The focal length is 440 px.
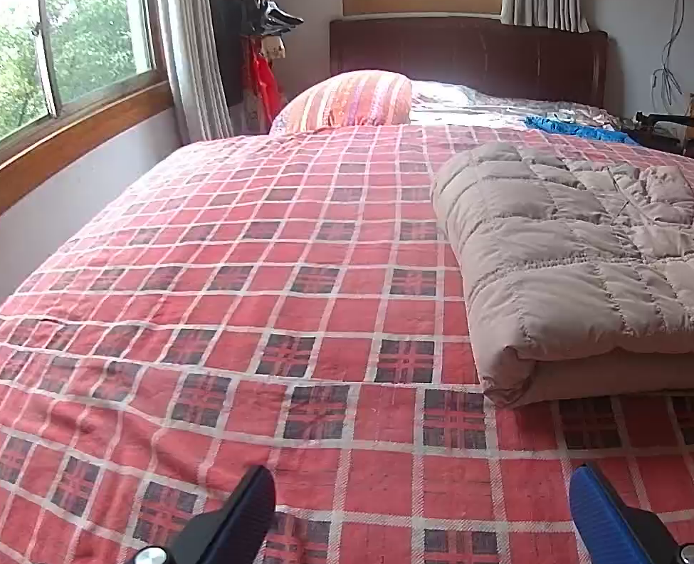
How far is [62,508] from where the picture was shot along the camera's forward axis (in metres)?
0.236

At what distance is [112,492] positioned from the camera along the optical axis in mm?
247

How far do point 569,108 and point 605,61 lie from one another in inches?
19.91

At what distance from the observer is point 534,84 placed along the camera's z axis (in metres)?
2.421

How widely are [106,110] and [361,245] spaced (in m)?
1.636

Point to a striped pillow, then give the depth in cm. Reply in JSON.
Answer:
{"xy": [351, 100], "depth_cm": 154.1}

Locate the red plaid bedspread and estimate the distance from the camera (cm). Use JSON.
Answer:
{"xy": [252, 306], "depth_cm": 39.3}

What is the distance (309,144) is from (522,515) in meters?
0.736

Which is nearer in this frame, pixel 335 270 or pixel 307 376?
pixel 307 376

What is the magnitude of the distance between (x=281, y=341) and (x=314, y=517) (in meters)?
0.156

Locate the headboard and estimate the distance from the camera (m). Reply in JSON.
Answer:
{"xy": [469, 53], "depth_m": 2.419}

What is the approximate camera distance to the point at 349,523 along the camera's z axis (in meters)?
0.214

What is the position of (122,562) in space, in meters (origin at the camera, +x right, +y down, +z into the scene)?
(-0.149, 0.162, 0.204)

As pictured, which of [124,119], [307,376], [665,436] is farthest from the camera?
[124,119]

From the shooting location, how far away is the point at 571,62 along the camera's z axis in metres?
2.283

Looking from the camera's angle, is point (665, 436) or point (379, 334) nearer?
point (665, 436)

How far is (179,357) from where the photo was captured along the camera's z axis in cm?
35.0

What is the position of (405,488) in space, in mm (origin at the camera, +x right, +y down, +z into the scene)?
(31, 117, 227)

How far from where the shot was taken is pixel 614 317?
214 millimetres

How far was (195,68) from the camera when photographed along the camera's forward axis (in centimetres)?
186.8
